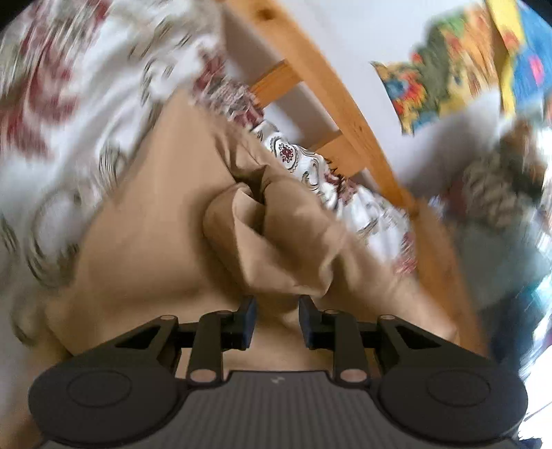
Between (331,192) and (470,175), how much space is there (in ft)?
1.476

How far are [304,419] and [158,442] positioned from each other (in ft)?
0.102

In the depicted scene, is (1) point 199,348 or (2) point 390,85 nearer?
(1) point 199,348

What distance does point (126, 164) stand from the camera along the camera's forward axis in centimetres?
17.1

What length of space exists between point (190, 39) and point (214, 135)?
0.521 feet

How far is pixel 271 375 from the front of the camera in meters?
0.061

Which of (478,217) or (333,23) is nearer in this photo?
(333,23)

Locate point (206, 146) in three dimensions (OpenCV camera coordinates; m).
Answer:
(-0.063, -0.082, 0.211)

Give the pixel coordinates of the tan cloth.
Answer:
(276, 242)

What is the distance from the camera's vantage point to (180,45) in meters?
0.222

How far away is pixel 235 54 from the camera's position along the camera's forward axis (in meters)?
0.324

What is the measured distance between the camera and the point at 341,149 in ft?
1.650

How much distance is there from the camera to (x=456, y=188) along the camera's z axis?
63.2cm

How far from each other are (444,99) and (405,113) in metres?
0.126

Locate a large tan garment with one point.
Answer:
(166,225)

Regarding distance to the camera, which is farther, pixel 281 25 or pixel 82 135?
pixel 281 25

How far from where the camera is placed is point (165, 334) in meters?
0.080

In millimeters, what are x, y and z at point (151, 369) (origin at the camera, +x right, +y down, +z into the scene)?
(-35, 36, 58)

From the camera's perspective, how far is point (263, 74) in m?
0.360
